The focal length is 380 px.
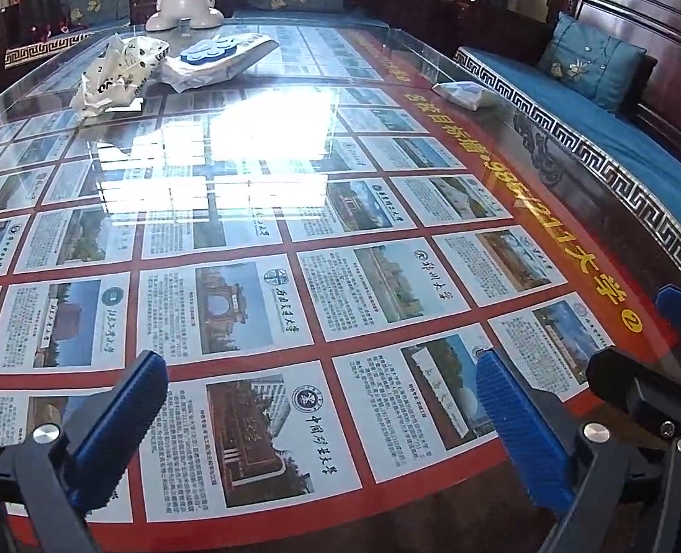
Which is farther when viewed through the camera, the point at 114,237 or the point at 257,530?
the point at 114,237

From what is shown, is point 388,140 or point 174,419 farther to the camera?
point 388,140

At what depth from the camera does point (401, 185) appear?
32.8cm

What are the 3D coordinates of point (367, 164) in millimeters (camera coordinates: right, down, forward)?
(26, -105, 346)

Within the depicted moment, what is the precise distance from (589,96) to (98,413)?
1663mm

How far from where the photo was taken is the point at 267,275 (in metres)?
0.23

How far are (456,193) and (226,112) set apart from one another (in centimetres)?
27.2

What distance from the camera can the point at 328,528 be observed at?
0.455ft

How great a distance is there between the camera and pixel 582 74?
3.775ft

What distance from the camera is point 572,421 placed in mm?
75

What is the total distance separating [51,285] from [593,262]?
0.43 meters

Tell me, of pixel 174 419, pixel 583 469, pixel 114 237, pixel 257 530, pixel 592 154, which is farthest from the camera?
pixel 592 154

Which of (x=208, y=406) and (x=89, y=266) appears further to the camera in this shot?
(x=89, y=266)

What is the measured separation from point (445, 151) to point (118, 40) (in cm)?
43.0

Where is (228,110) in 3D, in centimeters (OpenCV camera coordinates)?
(-13.0, -19.2, 40.0)

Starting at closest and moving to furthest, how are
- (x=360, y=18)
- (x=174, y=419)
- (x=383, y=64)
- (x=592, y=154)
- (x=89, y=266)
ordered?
(x=174, y=419) < (x=89, y=266) < (x=383, y=64) < (x=592, y=154) < (x=360, y=18)

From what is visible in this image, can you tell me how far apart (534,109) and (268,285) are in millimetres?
1092

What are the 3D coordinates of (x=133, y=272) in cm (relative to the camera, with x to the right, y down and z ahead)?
(-13.1, 0.0, 21.8)

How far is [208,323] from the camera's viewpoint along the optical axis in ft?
0.67

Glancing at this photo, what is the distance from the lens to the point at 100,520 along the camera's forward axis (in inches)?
4.62

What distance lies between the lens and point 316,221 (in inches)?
10.92

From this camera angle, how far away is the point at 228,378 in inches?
7.18

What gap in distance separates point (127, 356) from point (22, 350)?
0.238 ft
